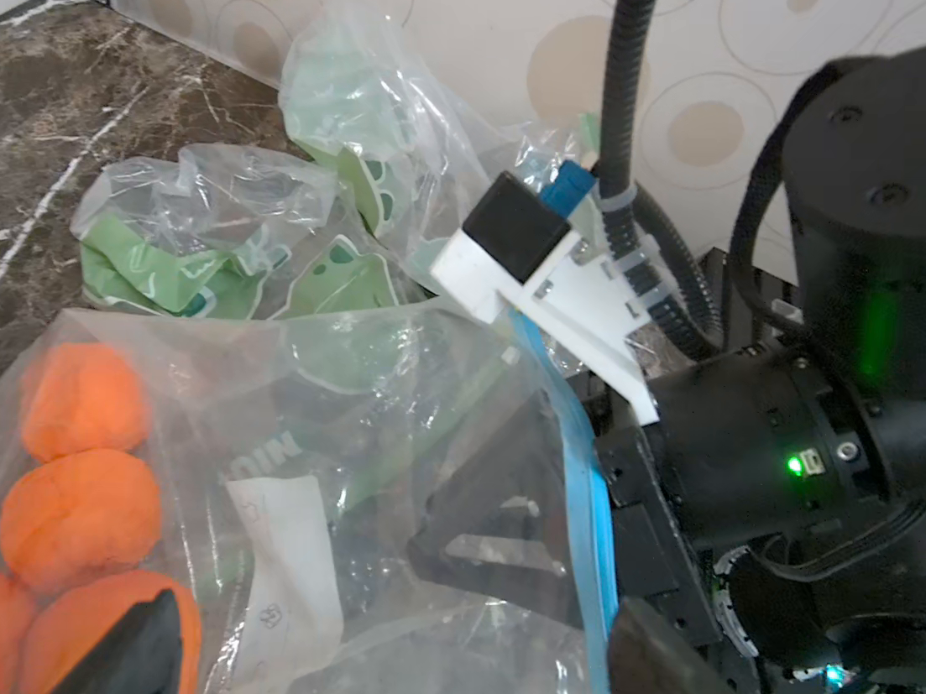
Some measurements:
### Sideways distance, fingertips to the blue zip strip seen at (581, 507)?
6.1 centimeters to the right.

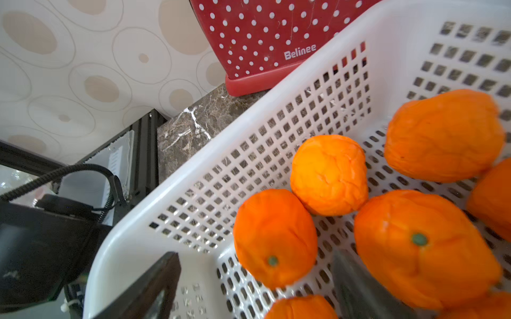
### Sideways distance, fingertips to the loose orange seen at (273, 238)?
1.2 centimeters to the right.

